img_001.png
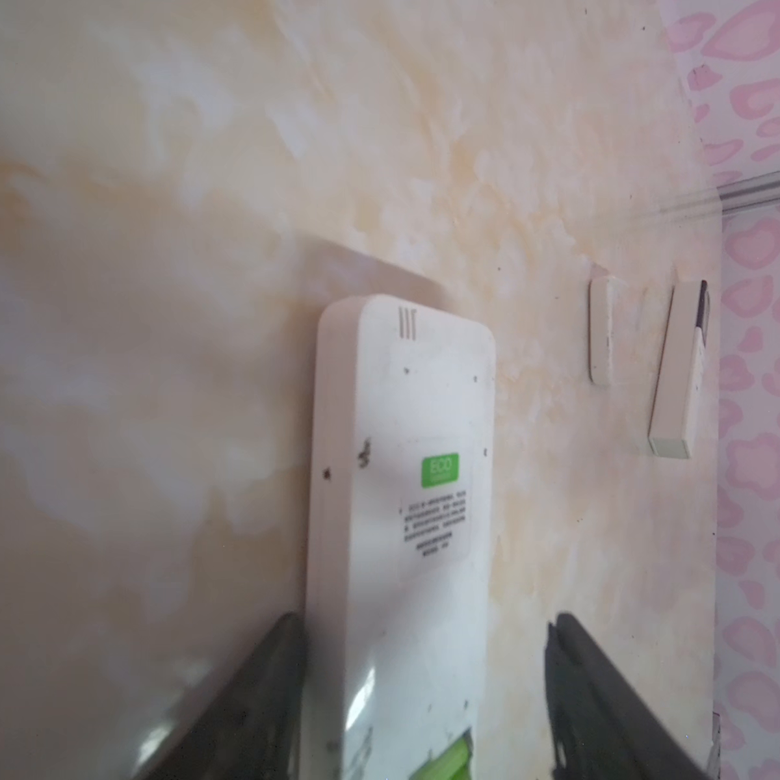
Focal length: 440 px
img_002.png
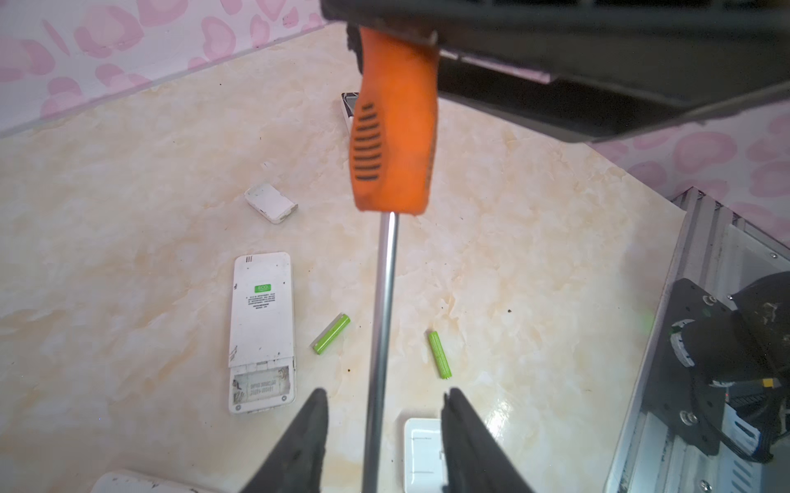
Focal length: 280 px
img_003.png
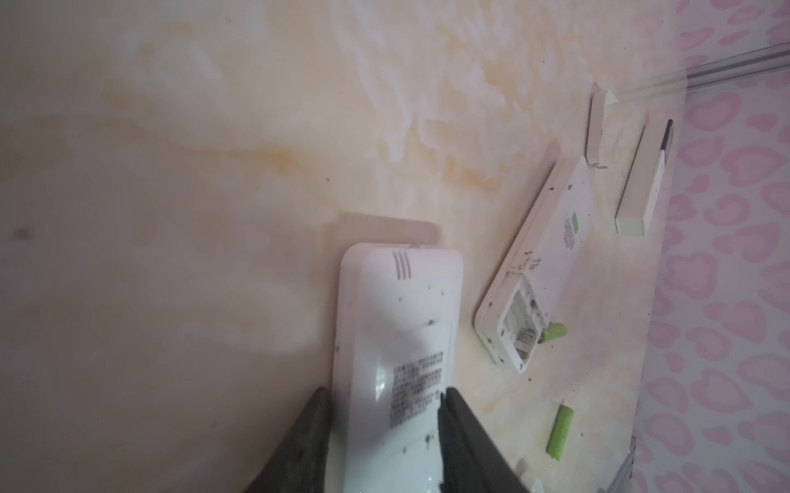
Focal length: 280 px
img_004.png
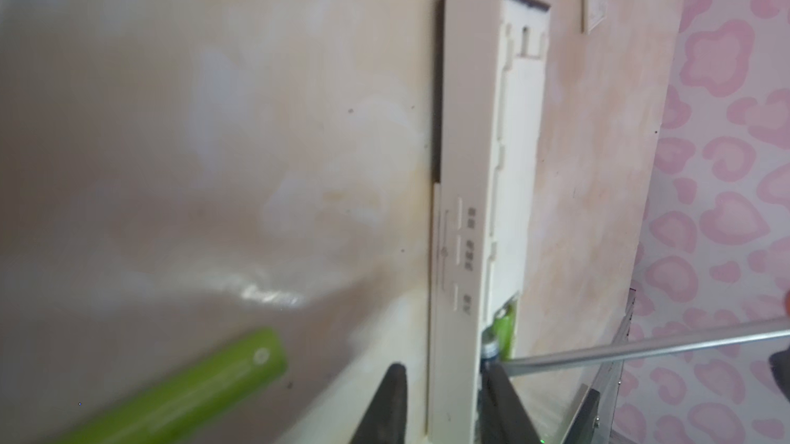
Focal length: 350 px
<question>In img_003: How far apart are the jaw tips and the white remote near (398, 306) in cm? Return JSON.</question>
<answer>{"estimate_cm": 3.2}</answer>
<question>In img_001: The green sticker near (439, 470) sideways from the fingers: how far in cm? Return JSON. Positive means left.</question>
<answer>{"left_cm": -0.4}</answer>
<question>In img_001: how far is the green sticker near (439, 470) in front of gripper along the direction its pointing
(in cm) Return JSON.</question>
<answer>{"estimate_cm": 2.7}</answer>
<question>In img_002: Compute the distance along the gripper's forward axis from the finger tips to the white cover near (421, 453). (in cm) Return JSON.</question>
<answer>{"estimate_cm": 7.9}</answer>
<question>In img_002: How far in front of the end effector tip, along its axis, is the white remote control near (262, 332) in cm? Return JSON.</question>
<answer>{"estimate_cm": 13.5}</answer>
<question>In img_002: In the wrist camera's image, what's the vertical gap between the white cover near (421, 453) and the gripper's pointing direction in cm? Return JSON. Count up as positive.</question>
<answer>{"up_cm": -17.4}</answer>
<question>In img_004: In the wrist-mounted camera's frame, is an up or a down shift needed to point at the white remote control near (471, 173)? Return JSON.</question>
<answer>{"estimate": "up"}</answer>
